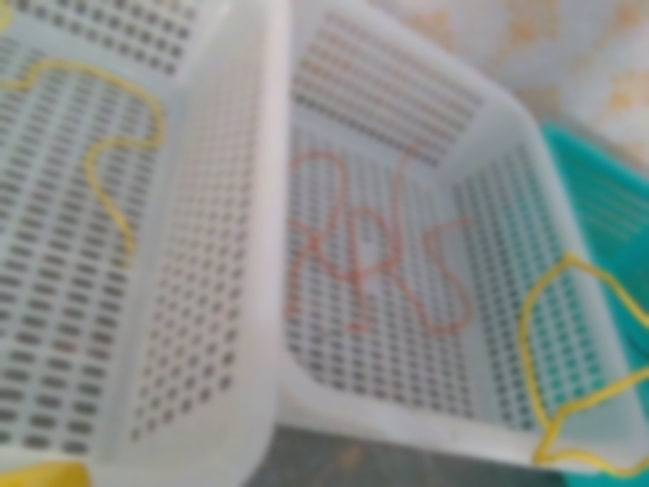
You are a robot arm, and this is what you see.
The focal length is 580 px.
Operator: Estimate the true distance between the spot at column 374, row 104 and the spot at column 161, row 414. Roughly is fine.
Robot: 34 cm
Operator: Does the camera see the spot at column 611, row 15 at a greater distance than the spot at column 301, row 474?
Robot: Yep
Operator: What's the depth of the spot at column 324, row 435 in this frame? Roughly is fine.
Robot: 34 cm
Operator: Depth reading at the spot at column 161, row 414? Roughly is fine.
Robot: 25 cm
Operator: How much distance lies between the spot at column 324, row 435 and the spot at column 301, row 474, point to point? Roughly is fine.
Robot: 3 cm
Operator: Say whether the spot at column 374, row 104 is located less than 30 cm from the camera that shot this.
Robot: Nope
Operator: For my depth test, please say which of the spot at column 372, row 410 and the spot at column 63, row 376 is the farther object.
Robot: The spot at column 63, row 376
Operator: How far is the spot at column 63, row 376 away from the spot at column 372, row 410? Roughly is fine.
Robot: 15 cm
